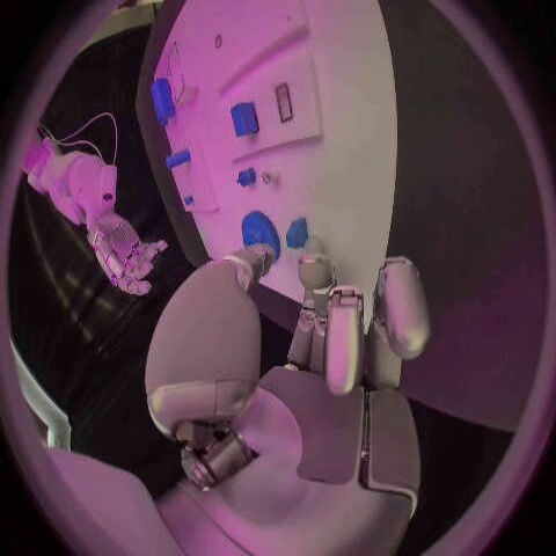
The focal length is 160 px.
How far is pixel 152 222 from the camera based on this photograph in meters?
0.51

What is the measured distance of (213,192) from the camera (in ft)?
0.70

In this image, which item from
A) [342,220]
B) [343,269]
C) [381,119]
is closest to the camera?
[381,119]

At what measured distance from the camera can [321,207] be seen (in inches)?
5.03

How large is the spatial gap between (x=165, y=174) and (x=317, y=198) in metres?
0.44

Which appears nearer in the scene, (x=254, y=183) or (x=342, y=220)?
(x=342, y=220)

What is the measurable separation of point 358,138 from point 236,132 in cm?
9.5

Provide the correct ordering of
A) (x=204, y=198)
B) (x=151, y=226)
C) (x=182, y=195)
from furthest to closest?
(x=151, y=226)
(x=182, y=195)
(x=204, y=198)

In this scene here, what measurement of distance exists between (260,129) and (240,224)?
120 mm

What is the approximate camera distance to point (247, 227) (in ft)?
0.62

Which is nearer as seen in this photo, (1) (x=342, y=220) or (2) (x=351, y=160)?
(2) (x=351, y=160)

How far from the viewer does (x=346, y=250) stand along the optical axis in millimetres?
132

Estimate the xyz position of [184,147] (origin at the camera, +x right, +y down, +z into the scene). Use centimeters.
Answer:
(-15.7, -17.5, 20.0)

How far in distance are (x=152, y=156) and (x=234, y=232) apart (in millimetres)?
418

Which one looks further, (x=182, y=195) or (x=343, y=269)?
(x=182, y=195)

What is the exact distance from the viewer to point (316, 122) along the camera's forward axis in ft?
0.28

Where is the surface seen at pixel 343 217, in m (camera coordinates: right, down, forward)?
(0.051, -0.040, 0.119)

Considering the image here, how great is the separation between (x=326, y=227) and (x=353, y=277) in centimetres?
4.6

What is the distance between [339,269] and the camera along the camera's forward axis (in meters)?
0.15

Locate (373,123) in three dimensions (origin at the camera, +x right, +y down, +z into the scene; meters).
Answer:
(0.058, -0.078, 0.070)

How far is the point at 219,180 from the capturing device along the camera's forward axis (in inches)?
7.68

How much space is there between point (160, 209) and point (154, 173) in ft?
0.43

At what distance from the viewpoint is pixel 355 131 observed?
0.08 m
